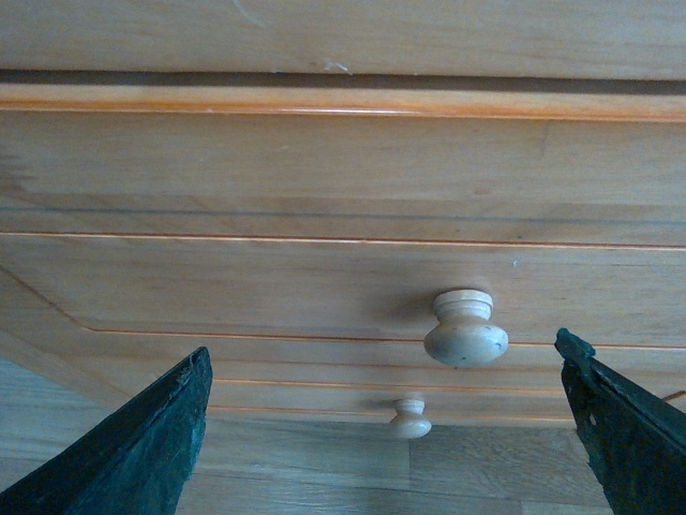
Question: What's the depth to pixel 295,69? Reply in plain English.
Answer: The estimated depth of pixel 295,69 from the camera is 7.0 centimeters.

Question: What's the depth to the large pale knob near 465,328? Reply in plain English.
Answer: The estimated depth of the large pale knob near 465,328 from the camera is 11.9 centimeters.

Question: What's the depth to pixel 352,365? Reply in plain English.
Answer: The estimated depth of pixel 352,365 from the camera is 19.4 centimeters.

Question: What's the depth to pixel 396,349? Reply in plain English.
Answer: The estimated depth of pixel 396,349 from the camera is 17.3 centimeters.

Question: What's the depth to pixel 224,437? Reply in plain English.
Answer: The estimated depth of pixel 224,437 from the camera is 42.5 centimeters.

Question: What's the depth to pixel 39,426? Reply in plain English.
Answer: The estimated depth of pixel 39,426 from the camera is 43.4 centimeters.

